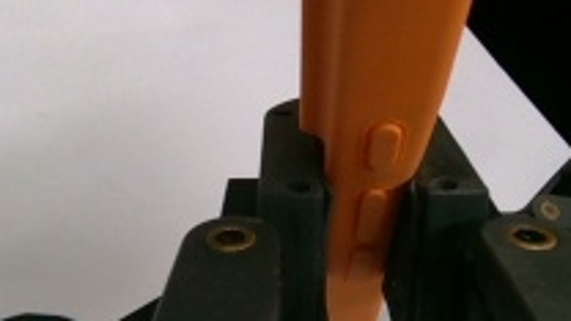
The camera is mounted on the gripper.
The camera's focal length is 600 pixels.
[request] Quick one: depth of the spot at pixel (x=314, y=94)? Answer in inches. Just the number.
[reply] 3.5
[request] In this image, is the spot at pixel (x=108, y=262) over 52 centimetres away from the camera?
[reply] No.
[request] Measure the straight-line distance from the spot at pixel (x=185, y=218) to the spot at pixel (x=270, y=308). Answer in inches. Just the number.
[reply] 7.7
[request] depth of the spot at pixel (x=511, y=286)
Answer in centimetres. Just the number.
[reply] 6.5
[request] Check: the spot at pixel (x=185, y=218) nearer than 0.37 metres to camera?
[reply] Yes.
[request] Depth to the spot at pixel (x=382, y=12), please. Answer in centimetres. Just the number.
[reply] 6.8
